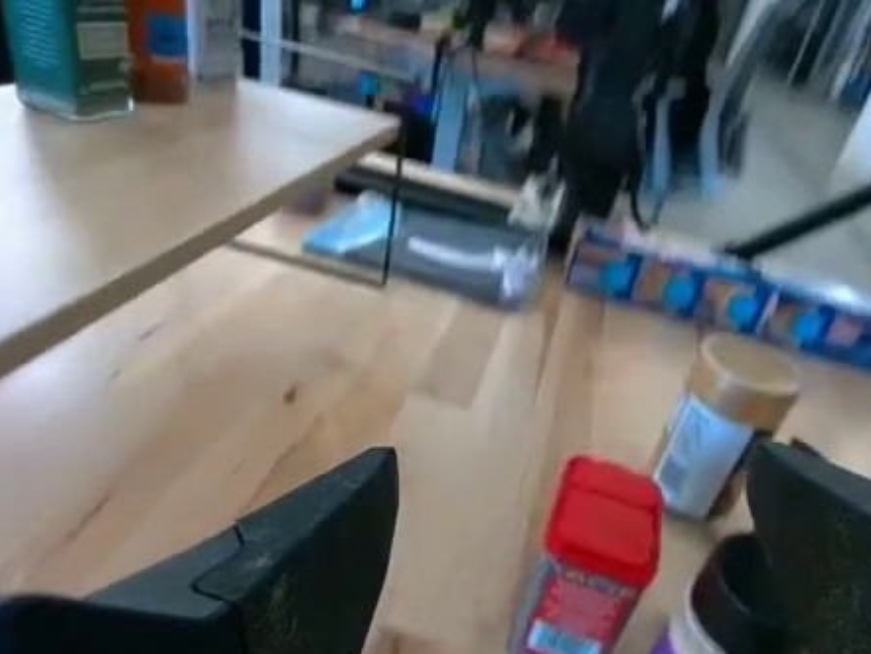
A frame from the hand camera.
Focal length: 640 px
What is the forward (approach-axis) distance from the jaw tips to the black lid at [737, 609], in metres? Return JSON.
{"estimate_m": 0.075}
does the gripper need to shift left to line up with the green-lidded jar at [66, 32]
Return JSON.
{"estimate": true}
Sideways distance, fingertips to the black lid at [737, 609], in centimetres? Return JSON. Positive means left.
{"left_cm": -6.6}
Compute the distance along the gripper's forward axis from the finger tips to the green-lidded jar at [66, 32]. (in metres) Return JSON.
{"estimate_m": 0.266}
